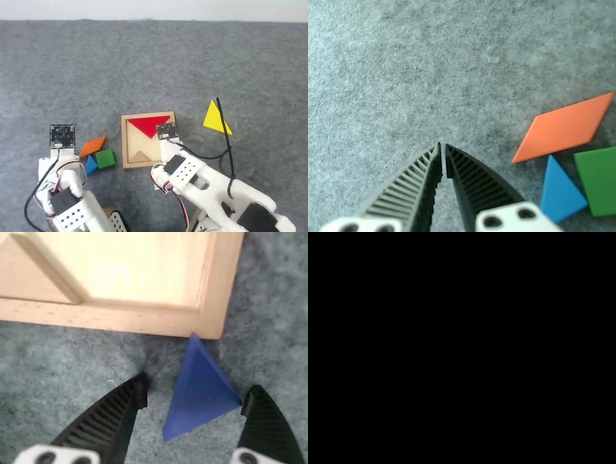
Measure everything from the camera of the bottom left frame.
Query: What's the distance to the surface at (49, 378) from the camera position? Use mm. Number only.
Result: 121
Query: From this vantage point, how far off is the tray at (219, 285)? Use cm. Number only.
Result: 9.5
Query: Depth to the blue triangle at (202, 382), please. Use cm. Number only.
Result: 11.3
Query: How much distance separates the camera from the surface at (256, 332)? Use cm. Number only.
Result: 10.8
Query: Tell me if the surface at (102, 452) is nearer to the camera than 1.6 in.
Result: No
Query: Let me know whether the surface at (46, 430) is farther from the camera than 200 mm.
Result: No
